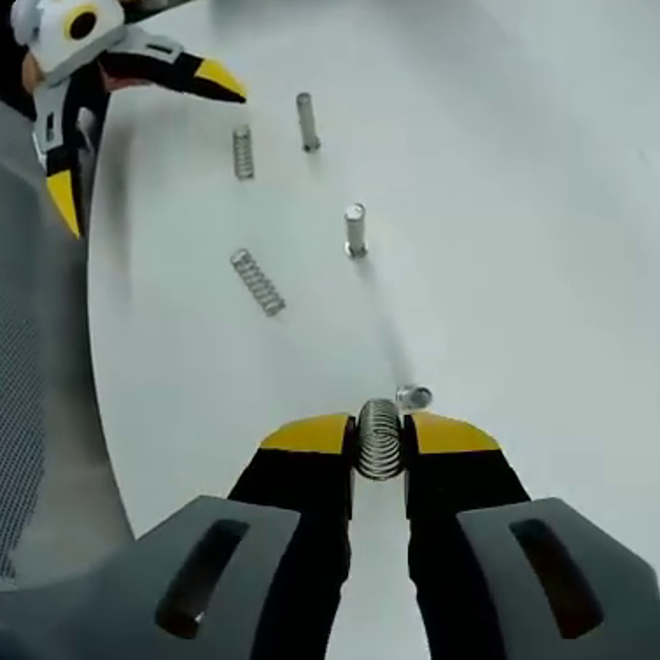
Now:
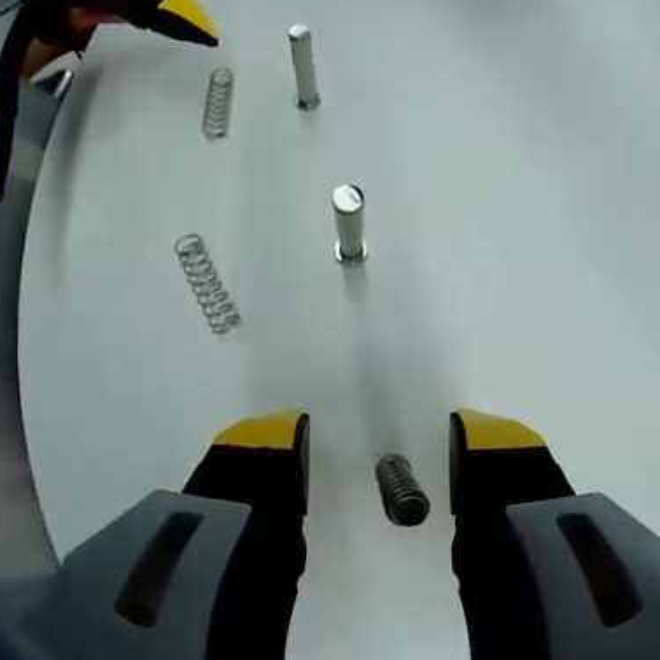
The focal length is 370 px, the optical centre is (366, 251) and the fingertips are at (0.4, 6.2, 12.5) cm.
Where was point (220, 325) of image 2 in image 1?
[270, 309]
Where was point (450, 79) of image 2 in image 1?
[418, 114]
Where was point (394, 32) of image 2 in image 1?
[371, 80]
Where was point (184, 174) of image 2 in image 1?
[226, 208]
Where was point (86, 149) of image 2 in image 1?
[134, 197]
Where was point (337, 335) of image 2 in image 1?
[356, 313]
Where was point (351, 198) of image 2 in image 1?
[356, 211]
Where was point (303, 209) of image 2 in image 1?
[319, 223]
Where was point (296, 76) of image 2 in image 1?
[301, 126]
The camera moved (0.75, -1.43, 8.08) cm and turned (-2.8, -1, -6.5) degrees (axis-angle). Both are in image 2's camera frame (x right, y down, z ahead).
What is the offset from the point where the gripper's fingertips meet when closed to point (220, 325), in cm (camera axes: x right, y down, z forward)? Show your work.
Match in image 1: (270, 309)
Lens distortion: too large to triangulate
Depth ≈ 17.4 cm
Right of the camera ≈ -7.4 cm
Down from the camera ≈ 3.7 cm
From the fingertips = (right, down, depth) − fingertips = (-7.4, 3.7, 17.4) − (0.4, 6.2, 12.5) = (-7.8, -2.5, 4.9) cm
If I closed now, would that point be between the fingertips? no
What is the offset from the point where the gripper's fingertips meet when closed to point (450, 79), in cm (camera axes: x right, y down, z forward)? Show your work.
Match in image 1: (418, 114)
Lens distortion: too large to triangulate
Depth ≈ 23.7 cm
Right of the camera ≈ 5.9 cm
Down from the camera ≈ -12.1 cm
From the fingertips = (right, down, depth) − fingertips = (5.9, -12.1, 23.7) − (0.4, 6.2, 12.5) = (5.5, -18.3, 11.2) cm
If I closed now, would that point be between the fingertips? no
